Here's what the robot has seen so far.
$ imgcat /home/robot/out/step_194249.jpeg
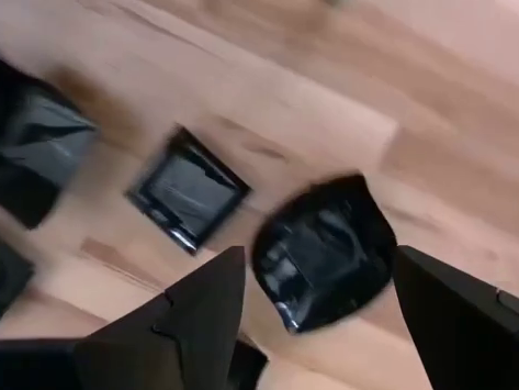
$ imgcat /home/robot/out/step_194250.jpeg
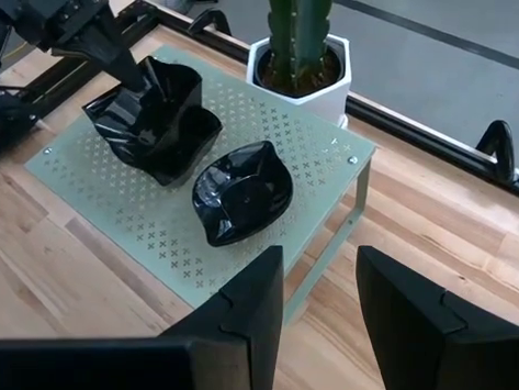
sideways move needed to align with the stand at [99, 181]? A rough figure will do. Left: 214 mm.
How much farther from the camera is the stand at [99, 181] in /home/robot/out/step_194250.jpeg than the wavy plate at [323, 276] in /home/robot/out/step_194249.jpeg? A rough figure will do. 147 mm.
